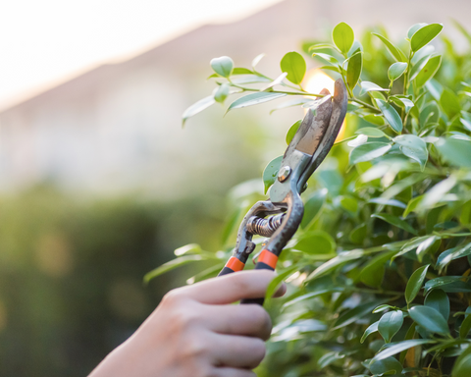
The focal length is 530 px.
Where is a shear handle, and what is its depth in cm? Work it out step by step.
Location: (280, 239)
Edge pixels: (249, 302), (294, 182)
Apparent size = sqrt((294 - 249)^2 + (302 - 182)^2) = 128 px
True size: about 7.9 cm
Distance = focal length * true size / apparent size = 530 * 7.9 / 128 = 32.7 cm
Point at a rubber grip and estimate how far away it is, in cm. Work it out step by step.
Location: (261, 298)
Edge pixels: (252, 302), (265, 263)
Apparent size = sqrt((265 - 252)^2 + (302 - 263)^2) = 41 px
True size: about 2.5 cm
Distance = focal length * true size / apparent size = 530 * 2.5 / 41 = 32.3 cm
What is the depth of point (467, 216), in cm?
30.6
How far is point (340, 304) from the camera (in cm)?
43.7
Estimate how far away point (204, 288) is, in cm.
31.8
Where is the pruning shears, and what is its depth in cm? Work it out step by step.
Location: (289, 185)
Edge pixels: (242, 302), (342, 80)
Apparent size = sqrt((342 - 242)^2 + (302 - 80)^2) = 243 px
True size: about 16.3 cm
Distance = focal length * true size / apparent size = 530 * 16.3 / 243 = 35.6 cm
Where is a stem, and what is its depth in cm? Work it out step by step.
Location: (279, 91)
Edge pixels: (231, 84), (325, 95)
Apparent size = sqrt((325 - 231)^2 + (95 - 84)^2) = 95 px
True size: about 6.2 cm
Distance = focal length * true size / apparent size = 530 * 6.2 / 95 = 34.6 cm
